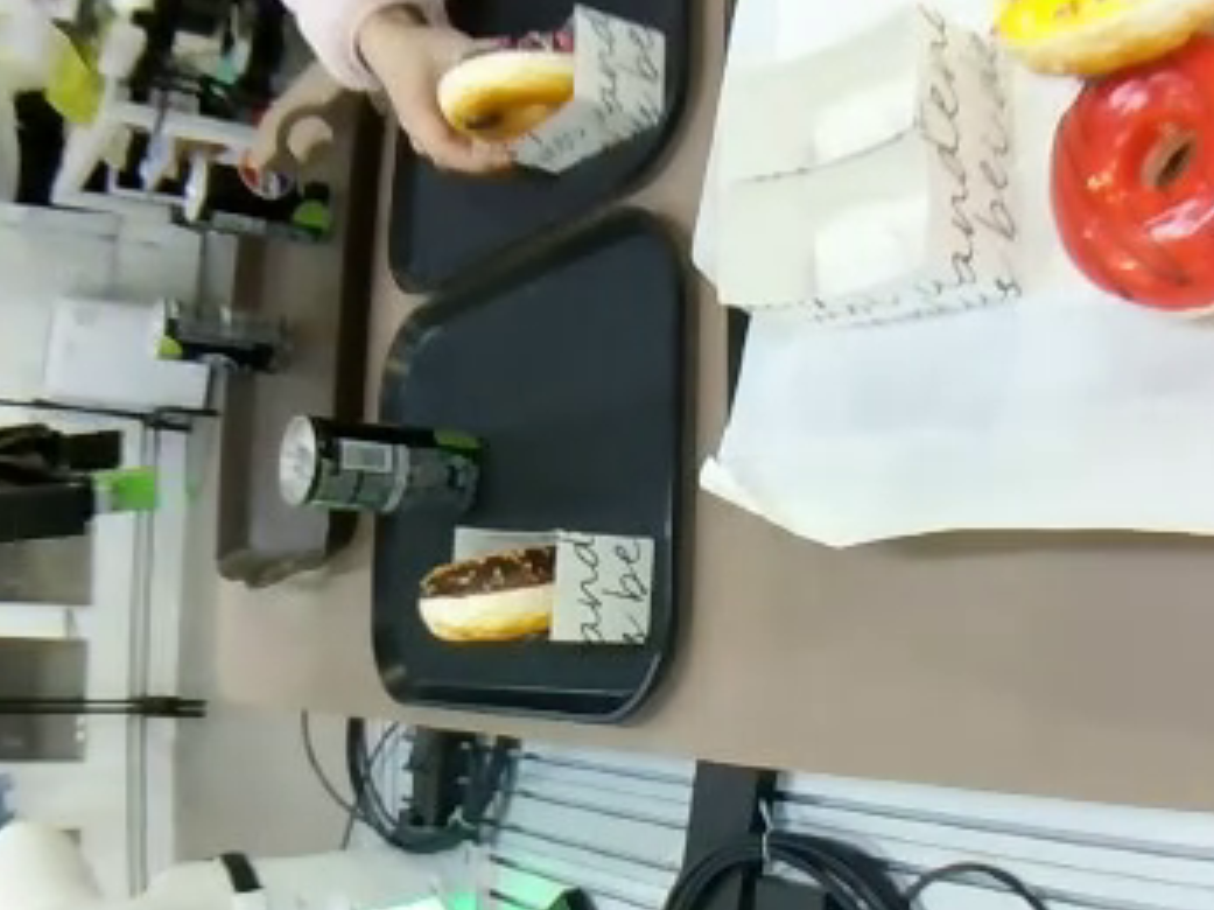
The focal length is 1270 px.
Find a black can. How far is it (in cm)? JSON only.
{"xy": [348, 467], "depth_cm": 69.3}
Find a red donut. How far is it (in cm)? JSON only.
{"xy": [1187, 159], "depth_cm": 35.7}
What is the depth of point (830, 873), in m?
0.711
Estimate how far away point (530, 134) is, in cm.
61.9
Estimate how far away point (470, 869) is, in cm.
105.0
